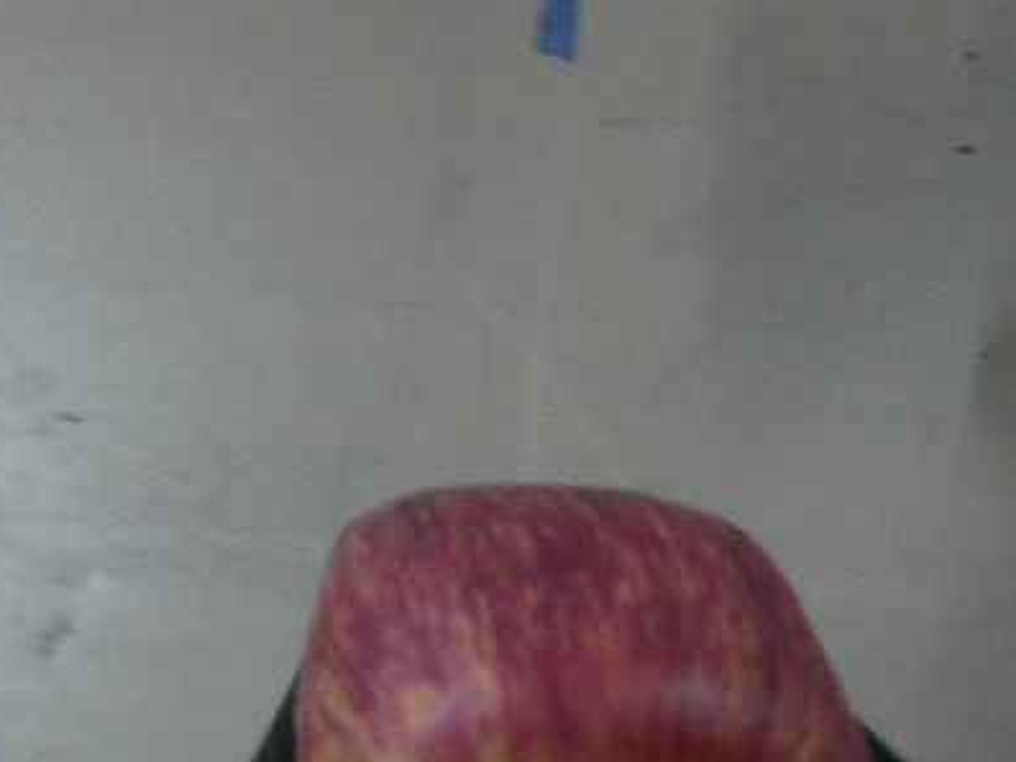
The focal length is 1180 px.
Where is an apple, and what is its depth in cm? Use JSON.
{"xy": [566, 689], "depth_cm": 10.8}
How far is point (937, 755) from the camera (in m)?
0.332
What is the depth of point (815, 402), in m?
0.314
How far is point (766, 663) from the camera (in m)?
0.114
